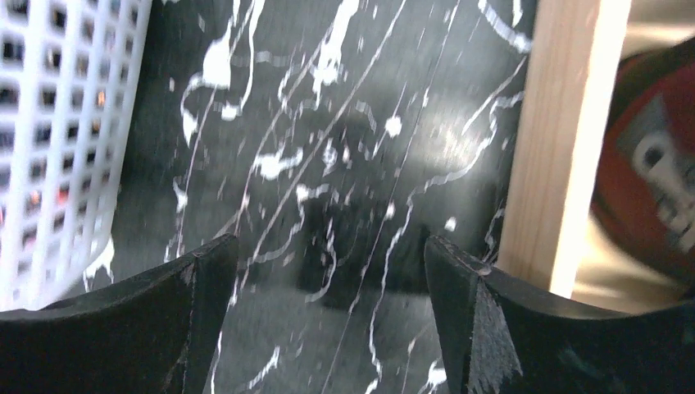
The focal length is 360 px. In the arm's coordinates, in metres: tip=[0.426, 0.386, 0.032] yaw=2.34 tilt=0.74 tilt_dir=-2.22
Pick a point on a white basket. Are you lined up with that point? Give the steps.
White basket: at (73, 40)
Where the gripper would land if lowered straight down: (334, 235)
Gap right in the picture ≈ -0.065 m
Gap up in the picture ≈ 0.070 m
Picture right, in the arm's axes = (cos(yaw), sin(yaw)) = (cos(2.34), sin(2.34)) = (-0.696, 0.718)
Picture up, in the arm's axes = (-sin(yaw), cos(yaw)) = (-0.718, -0.696)
Move = gap right × picture right + gap up × picture up = -0.065 × (-0.696, 0.718) + 0.070 × (-0.718, -0.696) = (-0.005, -0.095) m
Goal = tip + move = (0.426, 0.386) + (-0.005, -0.095) = (0.421, 0.291) m
Length of the move = √((-0.005)² + (-0.095)²) = 0.095 m
Lined up (within 0.02 m)? 0.095 ≥ 0.02, so no
